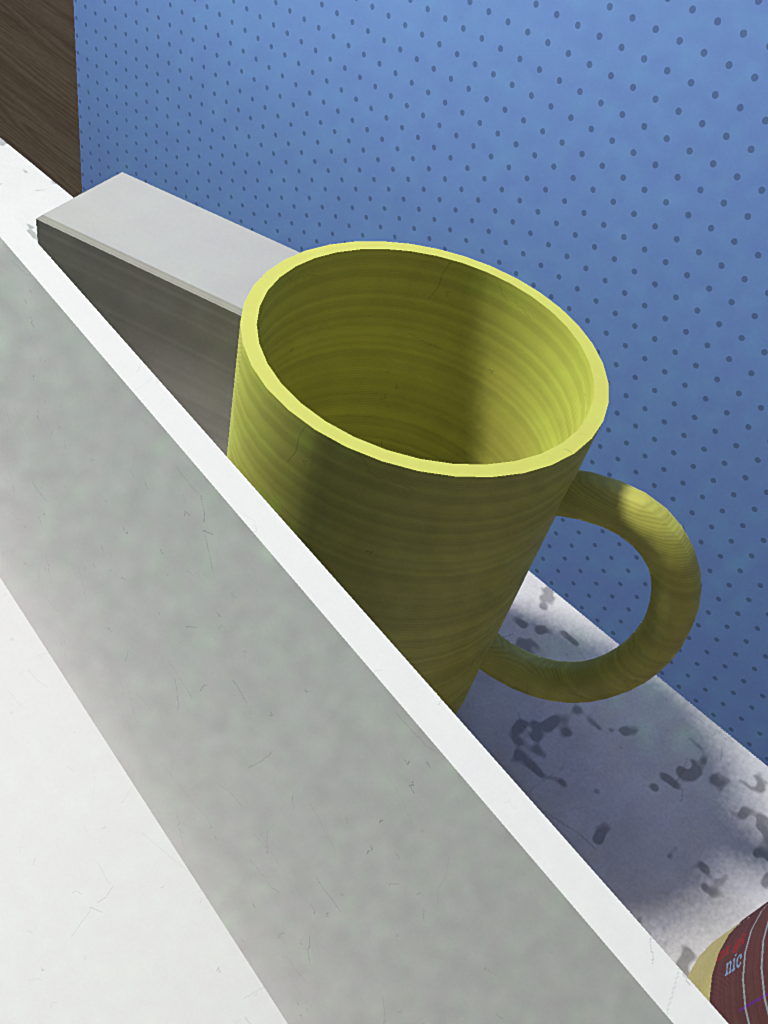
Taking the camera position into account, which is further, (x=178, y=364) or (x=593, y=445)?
(x=593, y=445)

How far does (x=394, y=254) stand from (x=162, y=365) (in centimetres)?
9.8

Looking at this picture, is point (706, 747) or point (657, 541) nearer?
point (657, 541)

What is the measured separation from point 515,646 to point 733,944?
0.257ft

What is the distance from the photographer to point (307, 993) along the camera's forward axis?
16.1 cm

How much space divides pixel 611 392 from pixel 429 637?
230 mm

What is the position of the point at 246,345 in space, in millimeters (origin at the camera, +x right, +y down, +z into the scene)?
(-25, -30, 163)

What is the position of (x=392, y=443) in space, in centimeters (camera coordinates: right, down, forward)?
(0.2, -1.8, 23.9)

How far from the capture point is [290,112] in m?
0.44

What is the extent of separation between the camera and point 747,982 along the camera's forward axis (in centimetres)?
17.4

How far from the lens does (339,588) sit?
106 millimetres

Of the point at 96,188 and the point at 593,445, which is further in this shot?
the point at 593,445

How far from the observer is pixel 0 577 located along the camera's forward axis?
23.5cm

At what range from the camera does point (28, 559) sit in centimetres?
20.4

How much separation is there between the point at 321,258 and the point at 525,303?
0.149 ft

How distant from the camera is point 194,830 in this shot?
0.18 m

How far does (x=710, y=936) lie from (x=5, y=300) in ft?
0.67

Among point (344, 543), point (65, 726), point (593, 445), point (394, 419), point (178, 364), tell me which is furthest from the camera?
point (593, 445)

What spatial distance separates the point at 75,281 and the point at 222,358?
0.167 ft

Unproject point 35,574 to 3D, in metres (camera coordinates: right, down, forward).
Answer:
(-0.079, 0.014, 0.204)

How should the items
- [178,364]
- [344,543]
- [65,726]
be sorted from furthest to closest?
[178,364], [65,726], [344,543]

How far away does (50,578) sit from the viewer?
0.20 meters

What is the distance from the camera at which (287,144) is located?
45.5cm
